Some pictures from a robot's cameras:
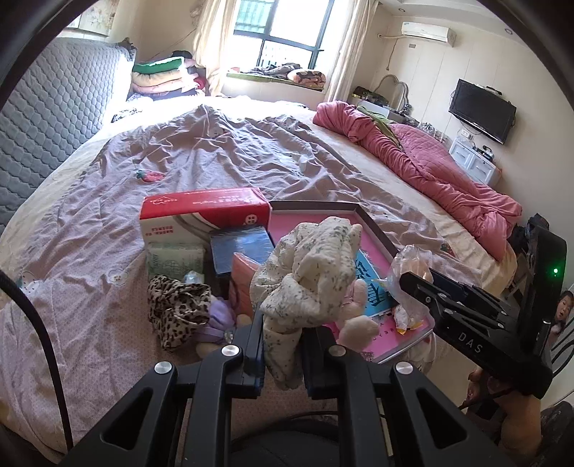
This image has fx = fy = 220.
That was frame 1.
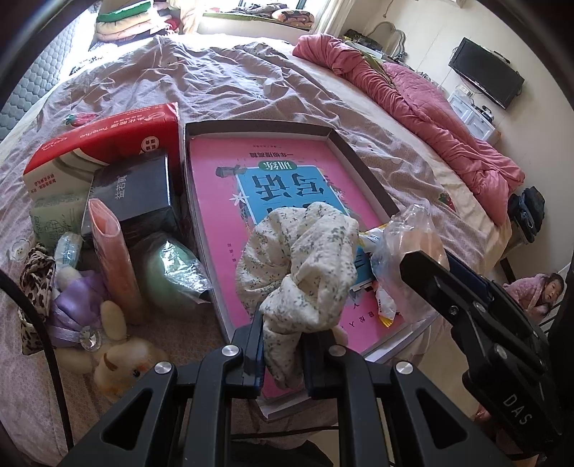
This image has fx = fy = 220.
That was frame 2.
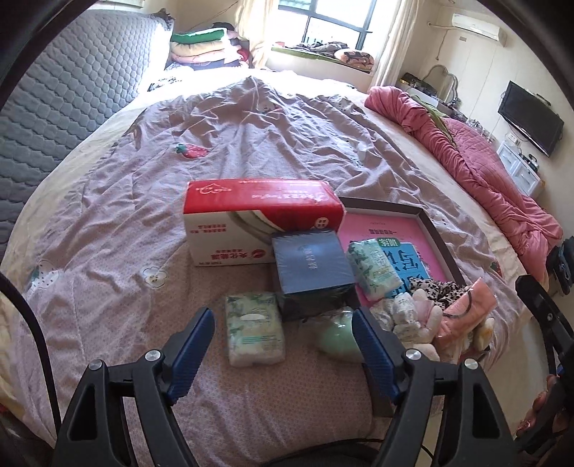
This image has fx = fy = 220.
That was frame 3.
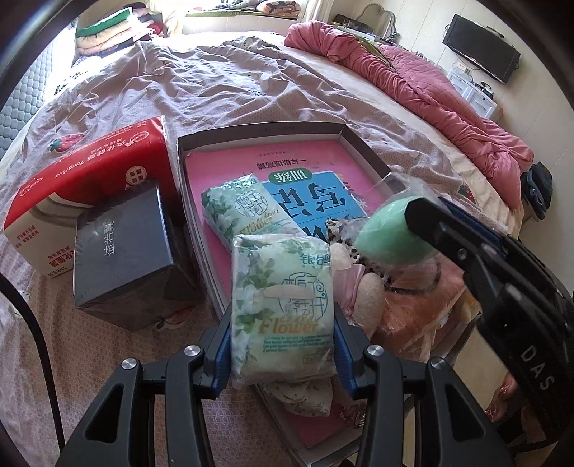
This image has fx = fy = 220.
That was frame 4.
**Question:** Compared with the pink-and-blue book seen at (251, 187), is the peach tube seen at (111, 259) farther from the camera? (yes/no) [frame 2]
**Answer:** no

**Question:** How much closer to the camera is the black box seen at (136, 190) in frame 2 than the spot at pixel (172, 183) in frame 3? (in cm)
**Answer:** 21.0 cm

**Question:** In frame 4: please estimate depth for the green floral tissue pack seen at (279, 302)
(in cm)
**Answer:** roughly 9.6 cm

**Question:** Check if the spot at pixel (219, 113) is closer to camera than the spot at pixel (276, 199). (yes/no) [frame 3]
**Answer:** no

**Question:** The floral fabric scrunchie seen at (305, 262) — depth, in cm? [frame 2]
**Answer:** roughly 8.0 cm

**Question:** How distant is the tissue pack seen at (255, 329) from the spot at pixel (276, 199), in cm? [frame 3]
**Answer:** roughly 13.5 cm

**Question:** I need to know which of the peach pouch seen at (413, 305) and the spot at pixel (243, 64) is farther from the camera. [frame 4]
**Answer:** the spot at pixel (243, 64)

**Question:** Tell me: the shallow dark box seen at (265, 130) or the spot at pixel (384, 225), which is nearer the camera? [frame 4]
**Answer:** the spot at pixel (384, 225)

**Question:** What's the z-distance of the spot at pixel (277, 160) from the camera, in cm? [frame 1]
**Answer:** roughly 61.1 cm

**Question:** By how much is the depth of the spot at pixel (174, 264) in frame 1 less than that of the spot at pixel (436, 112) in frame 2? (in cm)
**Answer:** 31.2 cm

